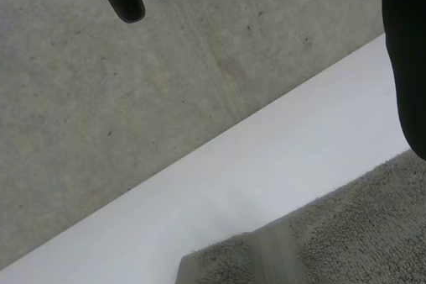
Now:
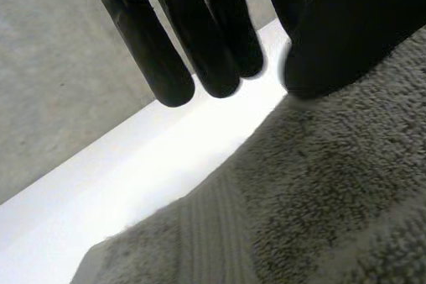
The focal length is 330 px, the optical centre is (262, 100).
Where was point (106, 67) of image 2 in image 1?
[214, 90]
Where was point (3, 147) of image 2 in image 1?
[142, 144]
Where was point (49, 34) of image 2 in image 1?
[178, 63]
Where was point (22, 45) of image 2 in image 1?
[161, 71]
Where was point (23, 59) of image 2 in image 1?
[160, 81]
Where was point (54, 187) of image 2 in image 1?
[177, 179]
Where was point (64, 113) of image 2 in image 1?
[183, 123]
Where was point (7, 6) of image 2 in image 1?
[155, 42]
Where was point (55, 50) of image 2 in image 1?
[181, 75]
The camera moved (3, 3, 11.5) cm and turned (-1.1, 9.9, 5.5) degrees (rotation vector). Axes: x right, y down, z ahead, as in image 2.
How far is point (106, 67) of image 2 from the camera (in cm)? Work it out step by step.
Match in image 1: (214, 90)
Lens distortion: small
Corrected for the turn = (214, 90) rotated by (1.1, -9.9, -5.5) degrees = (153, 91)
Shift in x = 153 − 106 = 47 px
Pixels from centre = 153 − 262 = -109 px
Depth = (focal length × move right − pixels from centre × move ahead) ÷ shift = (330 × 3 − (-109) × 11.5) ÷ 47 = (990 − (-1253.5)) ÷ 47 = 2243.5 ÷ 47 = 47.7 cm
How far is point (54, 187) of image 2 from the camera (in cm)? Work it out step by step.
Match in image 1: (177, 179)
Lens distortion: small
Corrected for the turn = (177, 179) rotated by (1.1, -9.9, -5.5) degrees = (122, 188)
Shift in x = 122 − 54 = 68 px
Pixels from centre = 122 − 262 = -140 px
Depth = (focal length × move right − pixels from centre × move ahead) ÷ shift = (330 × 3 − (-140) × 11.5) ÷ 68 = (990 − (-1610)) ÷ 68 = 2600 ÷ 68 = 38.2 cm
